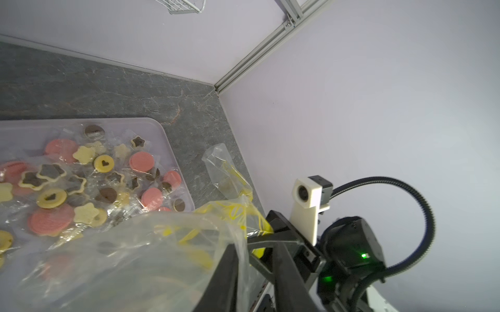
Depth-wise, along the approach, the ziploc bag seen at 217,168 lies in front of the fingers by 382 mm.
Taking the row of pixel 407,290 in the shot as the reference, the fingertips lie above it.
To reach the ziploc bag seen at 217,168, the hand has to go left.
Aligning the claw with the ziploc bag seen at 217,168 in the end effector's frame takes 101 mm to the left and 182 mm down.
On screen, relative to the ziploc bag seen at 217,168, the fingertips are lower.
